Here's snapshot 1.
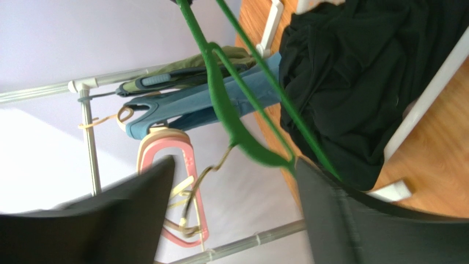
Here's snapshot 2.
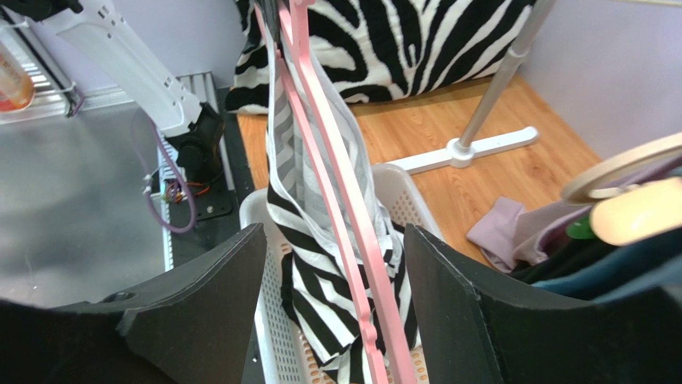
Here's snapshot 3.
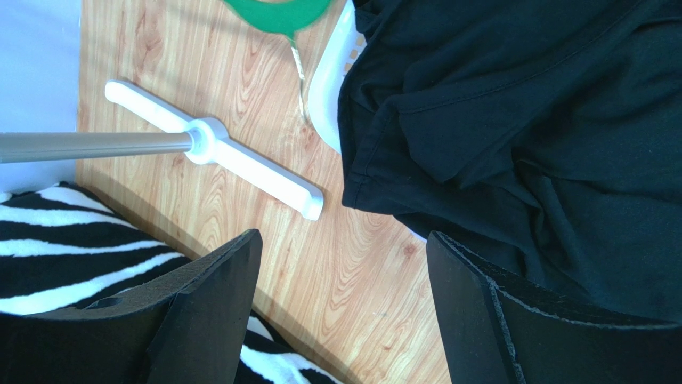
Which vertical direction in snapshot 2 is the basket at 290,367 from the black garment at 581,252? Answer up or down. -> Down.
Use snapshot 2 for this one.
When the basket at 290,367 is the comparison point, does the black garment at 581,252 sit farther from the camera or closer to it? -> Closer.
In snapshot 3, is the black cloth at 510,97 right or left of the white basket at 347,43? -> Right.
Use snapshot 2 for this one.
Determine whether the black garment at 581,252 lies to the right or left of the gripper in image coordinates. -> Right.
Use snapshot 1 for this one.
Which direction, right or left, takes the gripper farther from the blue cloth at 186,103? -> Right.
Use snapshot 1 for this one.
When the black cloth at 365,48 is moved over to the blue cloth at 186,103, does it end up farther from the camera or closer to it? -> Farther.
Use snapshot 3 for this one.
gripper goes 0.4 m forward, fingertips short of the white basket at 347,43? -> No.
